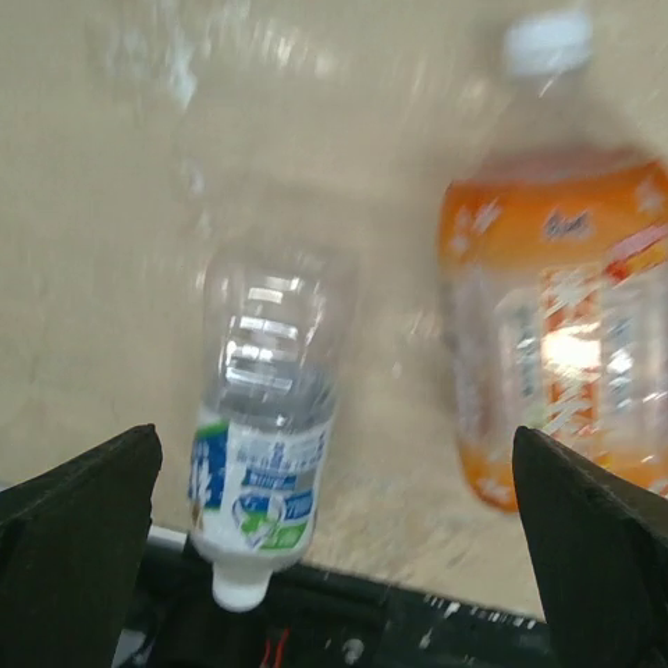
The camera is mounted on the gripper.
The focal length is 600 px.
**Keeping the orange bottle near column 569, row 320 visible while masking the blue-labelled bottle near column 266, row 404, from which side of the image should a card slide in: right or left?**
left

**For a grab at the centre of this view, which way should the robot correct to get the orange bottle near column 569, row 320, right or left?**
right

